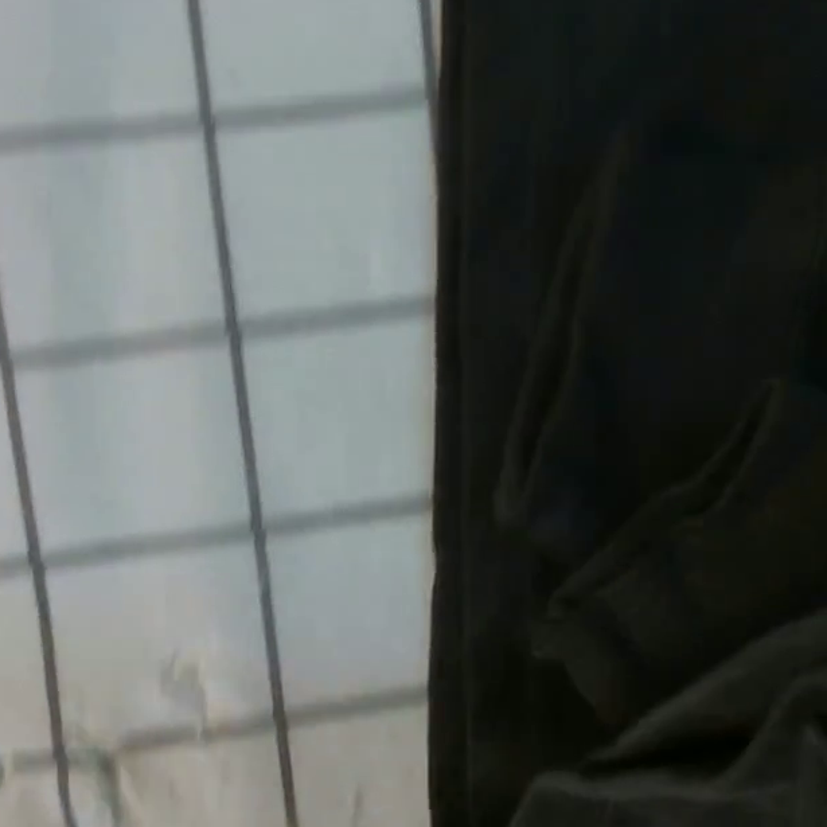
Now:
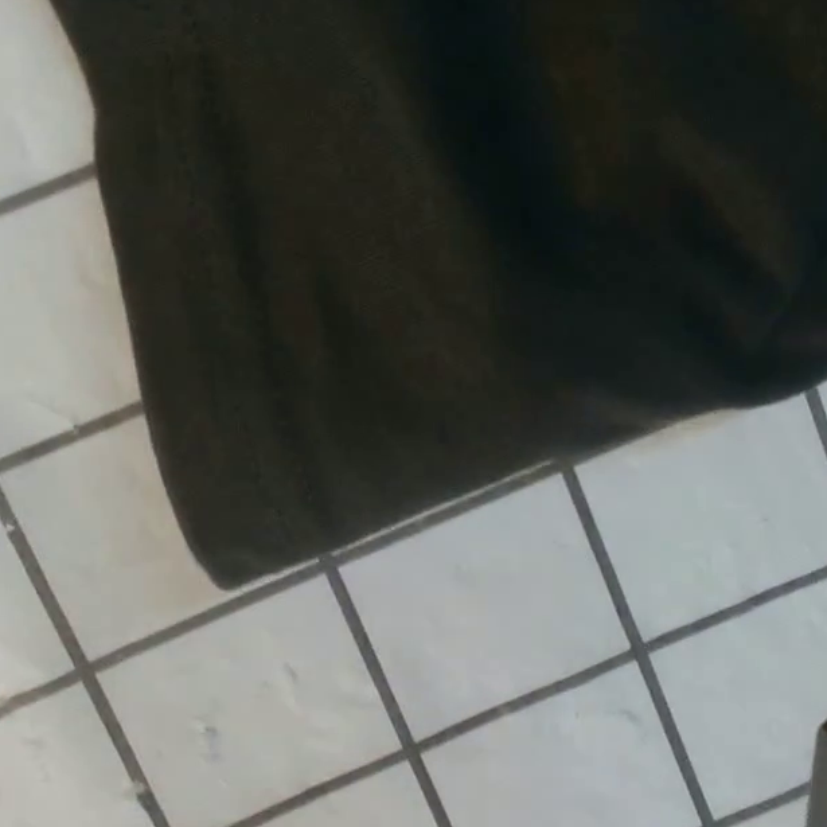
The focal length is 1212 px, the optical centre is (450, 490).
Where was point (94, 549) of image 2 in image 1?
[326, 626]
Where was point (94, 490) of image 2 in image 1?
[343, 578]
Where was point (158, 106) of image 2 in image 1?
[493, 299]
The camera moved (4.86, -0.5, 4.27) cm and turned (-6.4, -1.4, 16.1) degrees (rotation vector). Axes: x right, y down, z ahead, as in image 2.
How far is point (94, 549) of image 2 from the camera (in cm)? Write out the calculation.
Match in image 1: (326, 626)
Lens distortion: small
With the camera's turn undone = (326, 626) rotated by (6.4, 1.4, -16.1) degrees = (380, 516)
Shift in x = 380 - 94 = 286 px
Pixels from centre = 380 - 450 = -70 px
Depth = (focal length * move right - pixels from centre * move ahead) / shift = (1212 * 4.86 - (-70) * 4.27) / 286 = (5890.32 - (-298.9)) / 286 = 6189.22 / 286 = 21.6 cm
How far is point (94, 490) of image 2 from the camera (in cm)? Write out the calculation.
Match in image 1: (343, 578)
Lens distortion: small
With the camera's turn undone = (343, 578) rotated by (6.4, 1.4, -16.1) degrees = (382, 466)
Shift in x = 382 - 94 = 288 px
Pixels from centre = 382 - 450 = -68 px
Depth = (focal length * move right - pixels from centre * move ahead) / shift = (1212 * 4.86 - (-68) * 4.27) / 288 = (5890.32 - (-290.36)) / 288 = 6180.68 / 288 = 21.5 cm
